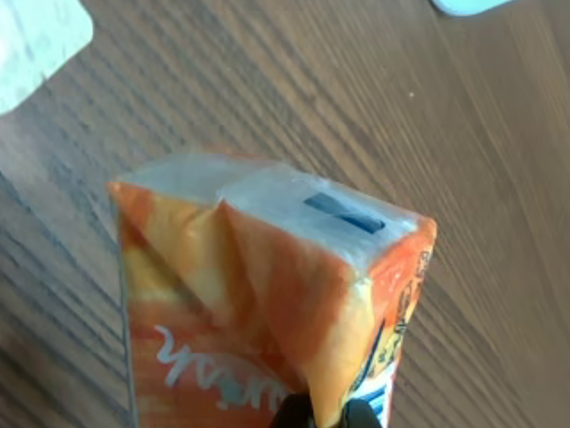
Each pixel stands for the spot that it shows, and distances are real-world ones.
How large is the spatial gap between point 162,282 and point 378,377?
41 mm

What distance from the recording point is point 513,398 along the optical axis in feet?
1.19

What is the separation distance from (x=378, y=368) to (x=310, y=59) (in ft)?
0.57

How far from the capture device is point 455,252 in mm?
320

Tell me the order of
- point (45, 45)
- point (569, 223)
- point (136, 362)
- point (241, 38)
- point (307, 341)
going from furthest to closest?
point (569, 223) > point (241, 38) > point (45, 45) > point (136, 362) > point (307, 341)

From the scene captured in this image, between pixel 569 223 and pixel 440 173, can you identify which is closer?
pixel 440 173

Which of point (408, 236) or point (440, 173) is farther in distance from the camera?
point (440, 173)

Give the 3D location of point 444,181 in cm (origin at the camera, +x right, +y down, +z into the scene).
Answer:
(8.9, -1.8, 31.5)

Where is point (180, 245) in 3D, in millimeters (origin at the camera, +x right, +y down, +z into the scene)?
(-17, 5, 99)

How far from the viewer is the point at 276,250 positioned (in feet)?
0.30

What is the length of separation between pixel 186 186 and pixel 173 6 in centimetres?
11.8

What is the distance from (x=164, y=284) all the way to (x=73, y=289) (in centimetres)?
8.1

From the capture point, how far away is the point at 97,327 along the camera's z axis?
6.98 inches

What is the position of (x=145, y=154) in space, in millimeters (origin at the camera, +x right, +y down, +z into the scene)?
(-44, -19, 190)

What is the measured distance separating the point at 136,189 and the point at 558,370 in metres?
0.41

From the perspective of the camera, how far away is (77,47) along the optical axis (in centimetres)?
17.5

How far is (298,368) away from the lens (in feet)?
0.30

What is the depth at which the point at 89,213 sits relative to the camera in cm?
17.7

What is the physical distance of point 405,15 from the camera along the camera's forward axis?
0.29m

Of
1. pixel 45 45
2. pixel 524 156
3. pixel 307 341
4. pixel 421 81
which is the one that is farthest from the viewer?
pixel 524 156

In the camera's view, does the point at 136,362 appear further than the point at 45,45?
No

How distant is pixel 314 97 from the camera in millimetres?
246

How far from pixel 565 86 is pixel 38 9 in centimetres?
41.1
